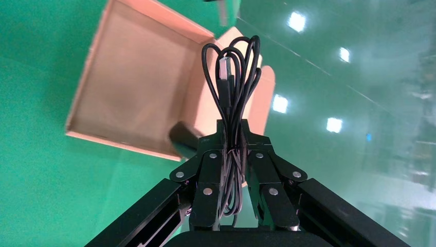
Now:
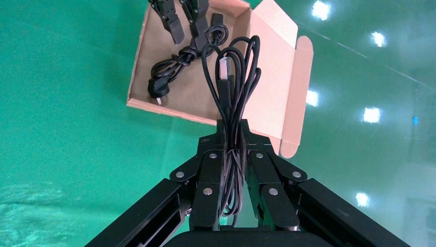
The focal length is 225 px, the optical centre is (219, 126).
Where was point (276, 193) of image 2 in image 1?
on the gripper
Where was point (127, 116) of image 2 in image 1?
[66, 147]
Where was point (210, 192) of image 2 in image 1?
on the gripper
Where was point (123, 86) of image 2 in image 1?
[63, 111]
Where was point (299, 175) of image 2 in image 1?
on the gripper
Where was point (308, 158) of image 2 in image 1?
hidden
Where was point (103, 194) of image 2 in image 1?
[31, 232]
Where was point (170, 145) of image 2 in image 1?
[117, 175]
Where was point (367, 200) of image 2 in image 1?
hidden
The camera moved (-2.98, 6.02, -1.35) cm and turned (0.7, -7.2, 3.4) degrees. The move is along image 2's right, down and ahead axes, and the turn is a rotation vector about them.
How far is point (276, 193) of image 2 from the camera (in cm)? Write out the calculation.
Match in image 1: it moves with the camera, so can't triangulate
Depth ≈ 8.9 cm
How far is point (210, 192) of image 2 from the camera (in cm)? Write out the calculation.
Match in image 1: it moves with the camera, so can't triangulate
Depth ≈ 8.8 cm
